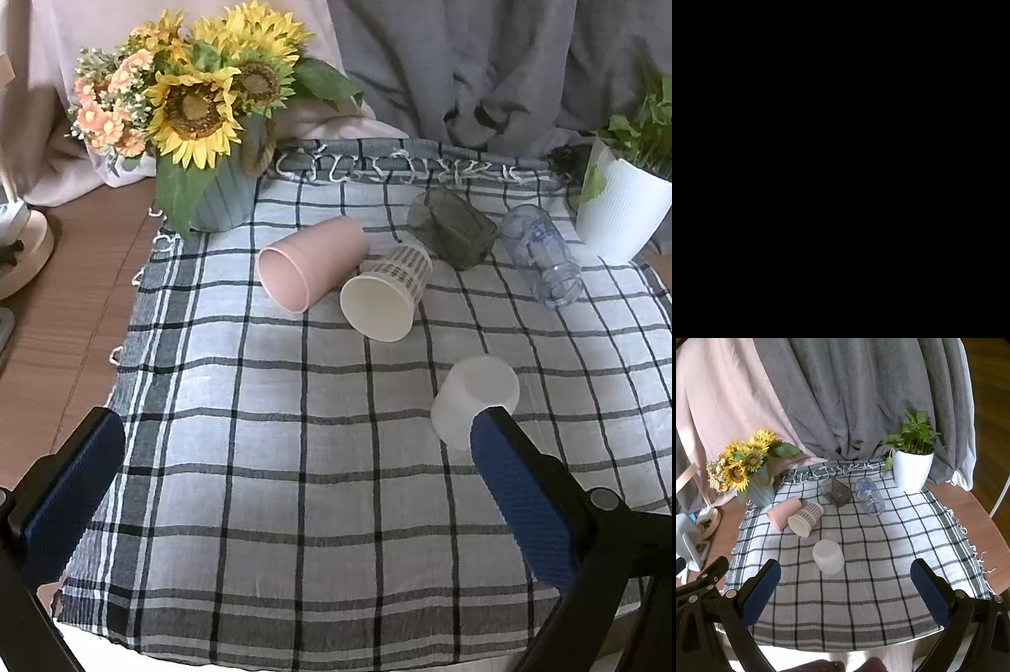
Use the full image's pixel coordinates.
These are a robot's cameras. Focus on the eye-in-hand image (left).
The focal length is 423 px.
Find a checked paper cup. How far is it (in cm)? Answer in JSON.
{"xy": [387, 290], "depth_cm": 36.9}
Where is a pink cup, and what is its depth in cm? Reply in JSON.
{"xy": [311, 262], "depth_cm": 39.6}
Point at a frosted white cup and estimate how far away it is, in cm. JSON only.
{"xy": [475, 398], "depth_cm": 28.9}
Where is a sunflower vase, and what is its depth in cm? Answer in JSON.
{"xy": [220, 196], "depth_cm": 48.8}
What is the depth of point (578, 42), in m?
0.439
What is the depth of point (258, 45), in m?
0.387
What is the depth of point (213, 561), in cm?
26.7
